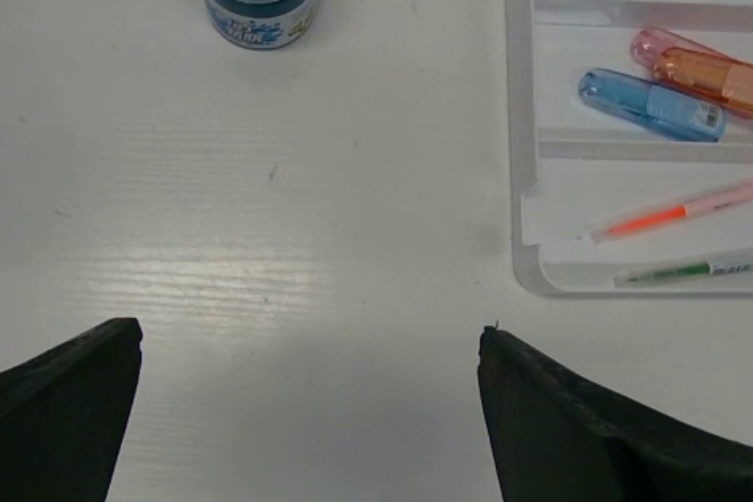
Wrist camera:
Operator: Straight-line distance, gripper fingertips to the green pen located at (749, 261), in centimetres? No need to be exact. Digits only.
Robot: 32
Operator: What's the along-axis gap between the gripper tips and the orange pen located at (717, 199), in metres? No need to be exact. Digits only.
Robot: 0.18
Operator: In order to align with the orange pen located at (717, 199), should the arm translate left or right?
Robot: right
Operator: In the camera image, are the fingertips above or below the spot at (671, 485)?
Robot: above
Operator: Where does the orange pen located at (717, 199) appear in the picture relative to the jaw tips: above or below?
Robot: above
